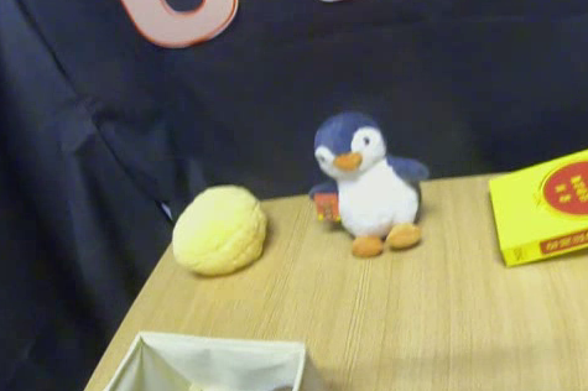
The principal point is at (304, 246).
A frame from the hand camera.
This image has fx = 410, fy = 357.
Prompt: With axes x right, y down, z forward, give the vector in centimetres that goes from the camera to the plush penguin.
Response: (10.0, -11.0, 55.6)

Prompt: Determine the 3D coordinates of the yellow book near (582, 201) in the camera frame, defined as x right, y down, z forward, and express them in centimetres.
Response: (36.3, -7.0, 44.5)

Prompt: What translation vector, in centimetres, points from the camera to the yellow bun-like toy? Axes: x right, y down, z forward.
Response: (-13.3, -2.7, 61.2)

